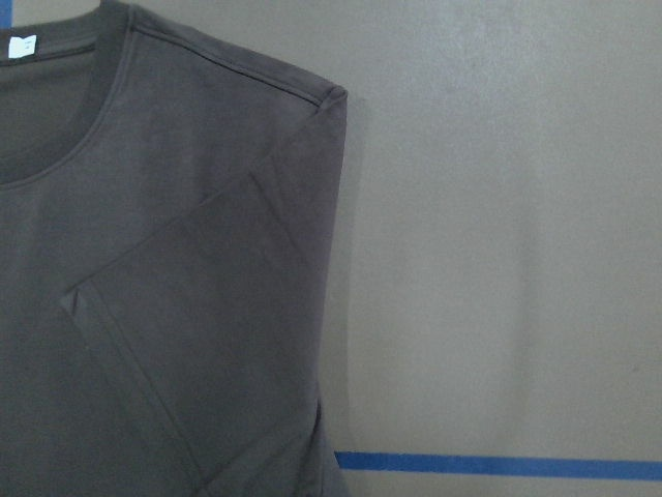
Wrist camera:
Question: Can you tell how far the surface at (185, 21) is from the camera? Roughly is fine.
Answer: 286 millimeters.

Question: Depth to the surface at (170, 193), please. Roughly is fine.
Answer: 279 millimeters.

Question: Estimate the camera's range to the surface at (304, 393). Roughly is fine.
Answer: 263 millimeters.

Question: What's the z-distance of the surface at (565, 239) from the camera? Roughly is fine.
Answer: 256 millimeters.

Question: Can you tell how far the surface at (256, 179) is from the camera? Roughly is fine.
Answer: 274 millimeters.

Question: Estimate the camera's range to the surface at (13, 163). Roughly is fine.
Answer: 292 millimeters.

Question: Estimate the camera's range to the surface at (100, 244). Roughly is fine.
Answer: 283 millimeters.

